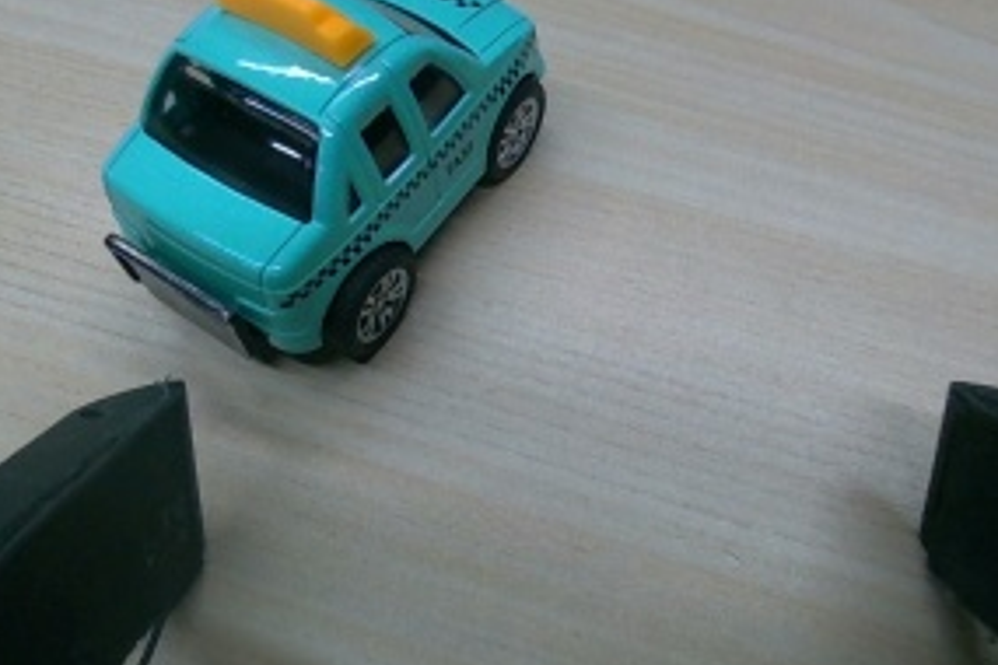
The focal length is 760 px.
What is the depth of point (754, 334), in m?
0.112
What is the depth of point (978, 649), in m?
0.091
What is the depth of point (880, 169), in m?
0.125
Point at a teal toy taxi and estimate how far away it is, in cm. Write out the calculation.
Pixel: (348, 99)
Edges: (177, 45), (442, 222)
Apparent size = √((442 − 177)² + (222 − 45)²) = 319 px
Real size ≈ 4.0 cm
Distance from the camera = focal length × real size / apparent size = 760 × 4.0 / 319 = 9.5 cm
